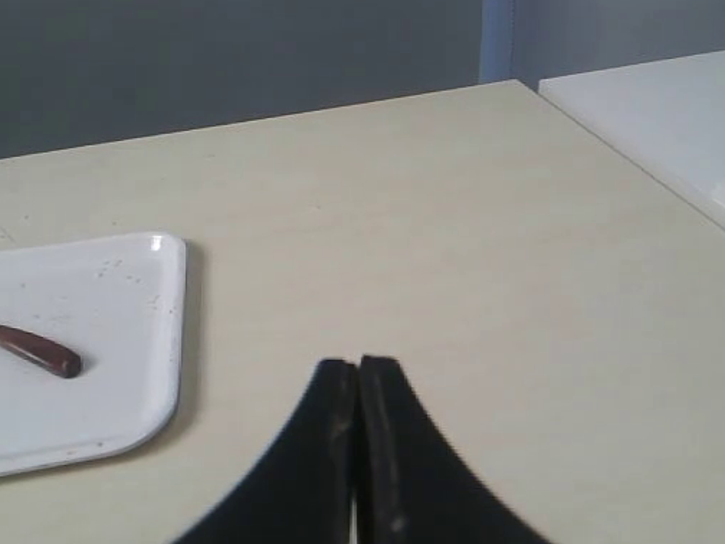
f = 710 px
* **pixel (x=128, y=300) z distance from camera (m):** 0.46
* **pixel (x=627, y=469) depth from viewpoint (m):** 0.33
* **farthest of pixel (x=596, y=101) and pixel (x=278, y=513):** pixel (x=596, y=101)
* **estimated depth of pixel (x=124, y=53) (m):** 0.85
